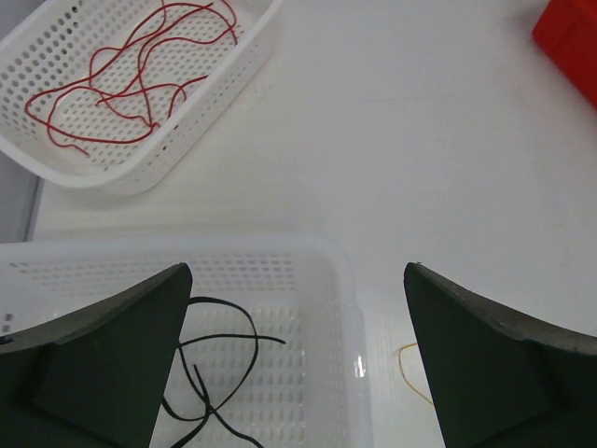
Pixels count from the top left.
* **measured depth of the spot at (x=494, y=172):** 41.2 centimetres
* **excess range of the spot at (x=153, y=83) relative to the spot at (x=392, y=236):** 8.3 centimetres
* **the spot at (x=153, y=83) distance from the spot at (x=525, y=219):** 48.0 centimetres
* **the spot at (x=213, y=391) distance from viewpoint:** 34.8 centimetres
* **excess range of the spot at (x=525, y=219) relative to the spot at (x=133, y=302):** 29.0 centimetres
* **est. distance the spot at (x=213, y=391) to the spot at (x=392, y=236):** 23.9 centimetres
